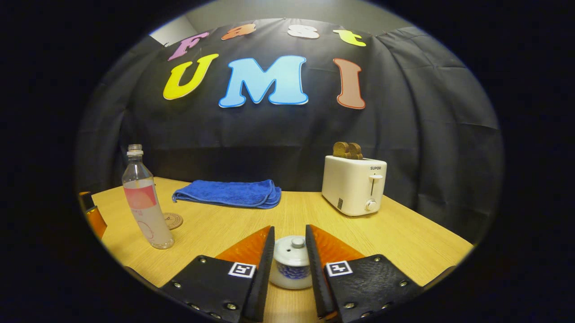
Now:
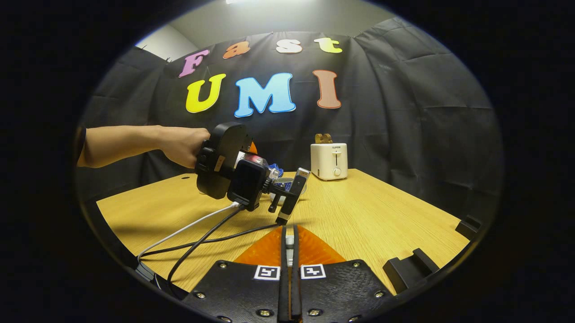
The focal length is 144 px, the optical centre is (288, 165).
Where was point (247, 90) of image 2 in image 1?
[241, 73]
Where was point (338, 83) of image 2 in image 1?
[362, 79]
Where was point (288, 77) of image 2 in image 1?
[300, 61]
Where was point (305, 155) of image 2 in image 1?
[314, 171]
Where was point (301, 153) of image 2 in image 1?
[308, 167]
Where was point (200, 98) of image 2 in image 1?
[181, 82]
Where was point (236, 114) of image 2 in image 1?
[221, 103]
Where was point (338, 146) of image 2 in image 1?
[377, 165]
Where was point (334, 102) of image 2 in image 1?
[357, 100]
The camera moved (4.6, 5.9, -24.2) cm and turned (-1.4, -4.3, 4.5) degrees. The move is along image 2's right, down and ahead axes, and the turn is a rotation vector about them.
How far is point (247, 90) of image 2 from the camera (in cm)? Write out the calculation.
In image 1: (241, 73)
Lens distortion: too large to triangulate
Estimated depth ≈ 70.6 cm
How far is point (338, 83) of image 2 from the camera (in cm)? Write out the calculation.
In image 1: (362, 79)
Lens distortion: too large to triangulate
Estimated depth ≈ 69.8 cm
